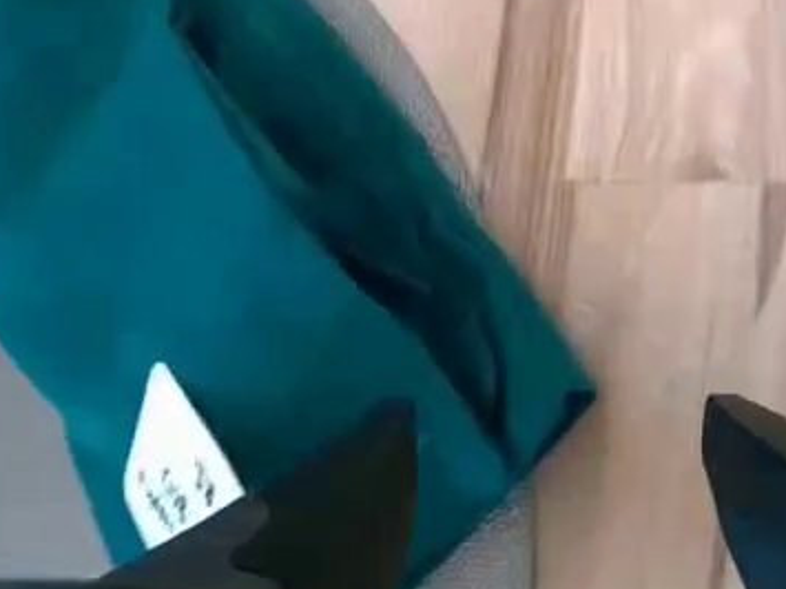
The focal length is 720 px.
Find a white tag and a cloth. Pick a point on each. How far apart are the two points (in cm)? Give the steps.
White tag: at (180, 479), depth ≈ 13.7 cm
Cloth: at (224, 229), depth ≈ 15.1 cm
Gap across the image ≈ 4.9 cm
Depth gap = 15.1 - 13.7 = 1.4 cm
Distance = sqrt(gap across the image^2 + depth gap^2) = sqrt(4.9^2 + 1.4^2) = 5.1 cm
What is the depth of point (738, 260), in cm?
13.1
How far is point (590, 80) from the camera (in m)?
0.147
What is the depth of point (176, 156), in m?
0.157
